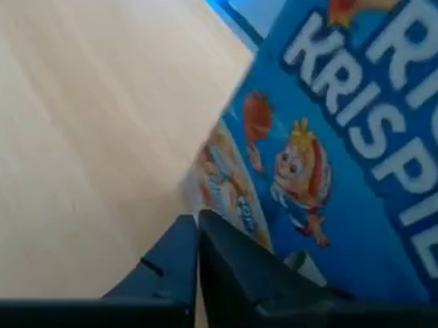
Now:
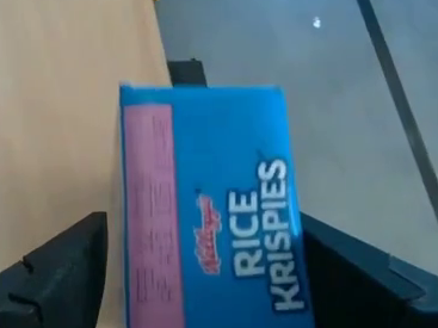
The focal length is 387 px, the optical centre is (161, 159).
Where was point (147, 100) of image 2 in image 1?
moved
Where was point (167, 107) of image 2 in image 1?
moved
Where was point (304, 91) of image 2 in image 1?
hidden
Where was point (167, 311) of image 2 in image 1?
moved
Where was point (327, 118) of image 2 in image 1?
hidden
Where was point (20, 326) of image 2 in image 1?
on the gripper
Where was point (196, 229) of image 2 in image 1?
moved
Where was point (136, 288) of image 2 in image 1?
moved
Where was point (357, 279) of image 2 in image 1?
on the gripper
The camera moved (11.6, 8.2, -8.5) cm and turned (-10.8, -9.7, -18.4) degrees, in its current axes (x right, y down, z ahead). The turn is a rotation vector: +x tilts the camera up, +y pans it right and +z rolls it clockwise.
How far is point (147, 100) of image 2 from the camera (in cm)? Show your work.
In image 1: it moved, so can't triangulate
Depth by eye ≈ 9.3 cm
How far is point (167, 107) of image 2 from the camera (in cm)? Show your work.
In image 1: it moved, so can't triangulate
Depth by eye ≈ 9.2 cm
